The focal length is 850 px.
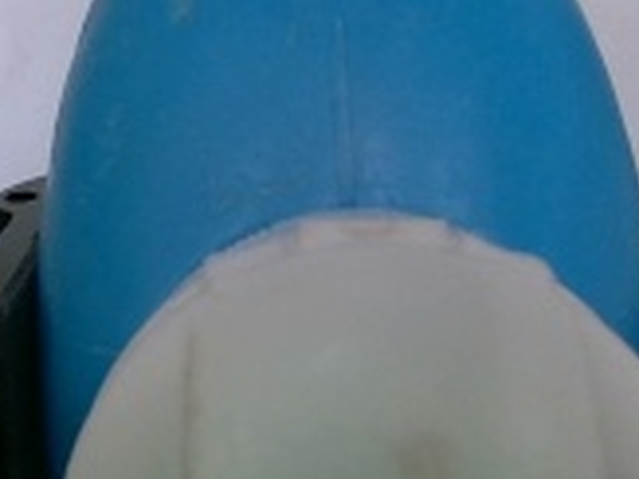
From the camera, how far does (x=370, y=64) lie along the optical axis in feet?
0.265

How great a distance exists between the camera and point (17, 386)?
8.3 centimetres

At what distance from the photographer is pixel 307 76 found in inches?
3.15

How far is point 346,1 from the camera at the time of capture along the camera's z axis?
0.275 ft

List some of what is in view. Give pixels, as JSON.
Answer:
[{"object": "white cap", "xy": [390, 469]}]

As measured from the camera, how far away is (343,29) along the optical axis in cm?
8.2

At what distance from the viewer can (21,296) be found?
3.34 inches
